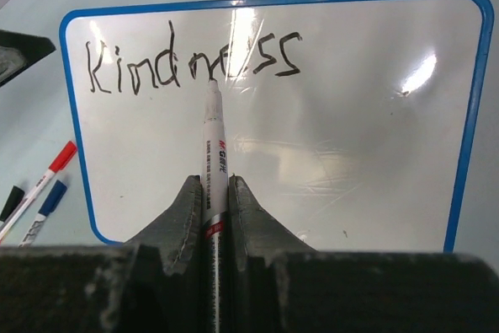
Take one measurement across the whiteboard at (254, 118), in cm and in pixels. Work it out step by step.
Actual span ~ 30.0 cm
Endpoints: (73, 118), (475, 118)
Span in pixels = 475 - 73 = 402 px
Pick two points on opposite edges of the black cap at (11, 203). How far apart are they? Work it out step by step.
Actual span ~ 3.9 cm
Endpoints: (3, 220), (20, 188)
Span in pixels = sqrt((20 - 3)**2 + (220 - 188)**2) = 36 px
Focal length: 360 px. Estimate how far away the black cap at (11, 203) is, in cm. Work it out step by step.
Depth = focal length * actual span / span in pixels = 360 * 3.9 / 36 = 39.0 cm
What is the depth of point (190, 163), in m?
0.30
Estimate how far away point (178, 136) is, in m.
0.29
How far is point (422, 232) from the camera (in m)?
0.26
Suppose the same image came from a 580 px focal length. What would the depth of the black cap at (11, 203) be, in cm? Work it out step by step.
Depth = focal length * actual span / span in pixels = 580 * 3.9 / 36 = 62.8 cm
